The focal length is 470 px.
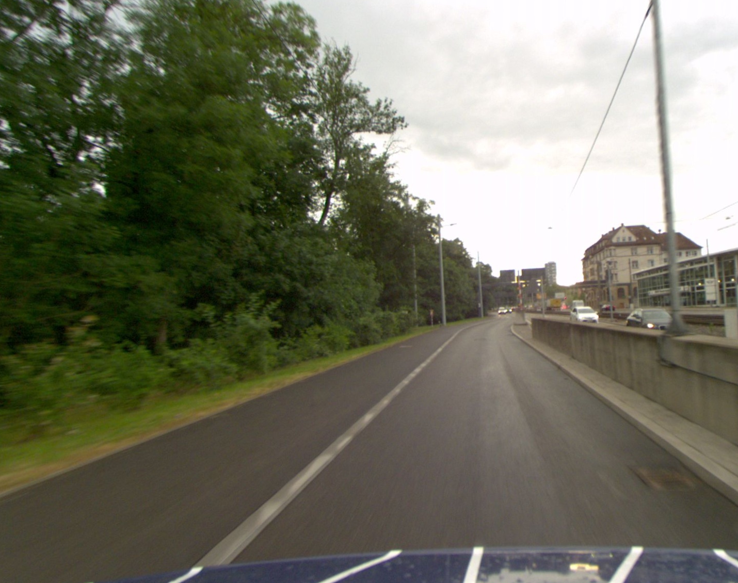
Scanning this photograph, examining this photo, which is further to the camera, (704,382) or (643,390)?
(643,390)

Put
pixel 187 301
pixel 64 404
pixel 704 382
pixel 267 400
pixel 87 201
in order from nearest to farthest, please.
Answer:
pixel 704 382 < pixel 64 404 < pixel 267 400 < pixel 87 201 < pixel 187 301

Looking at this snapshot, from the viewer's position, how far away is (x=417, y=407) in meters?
8.19

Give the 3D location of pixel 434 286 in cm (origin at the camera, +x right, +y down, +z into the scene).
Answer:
(872, -63, 5877)

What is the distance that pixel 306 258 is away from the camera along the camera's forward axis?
763 inches

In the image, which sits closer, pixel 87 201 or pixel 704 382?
pixel 704 382

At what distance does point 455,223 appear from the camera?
45.6m

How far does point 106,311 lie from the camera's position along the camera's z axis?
14454mm

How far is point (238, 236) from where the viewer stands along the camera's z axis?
59.8 ft

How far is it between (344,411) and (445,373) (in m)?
5.01

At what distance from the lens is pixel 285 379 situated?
514 inches

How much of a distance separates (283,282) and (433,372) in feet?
24.8

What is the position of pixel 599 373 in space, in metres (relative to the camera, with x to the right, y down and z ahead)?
(4.68, 1.65, 8.66)

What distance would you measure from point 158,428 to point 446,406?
448cm

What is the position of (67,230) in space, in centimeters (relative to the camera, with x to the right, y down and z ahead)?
(-630, -129, 1225)

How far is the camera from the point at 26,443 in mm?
8216

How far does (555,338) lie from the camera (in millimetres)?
14440

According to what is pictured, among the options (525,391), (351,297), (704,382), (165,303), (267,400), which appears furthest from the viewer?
(351,297)

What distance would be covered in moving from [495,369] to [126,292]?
35.6 feet

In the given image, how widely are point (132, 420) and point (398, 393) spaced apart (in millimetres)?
4725

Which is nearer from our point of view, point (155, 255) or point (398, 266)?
point (155, 255)

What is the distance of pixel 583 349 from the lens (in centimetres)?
1000

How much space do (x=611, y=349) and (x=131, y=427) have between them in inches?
321
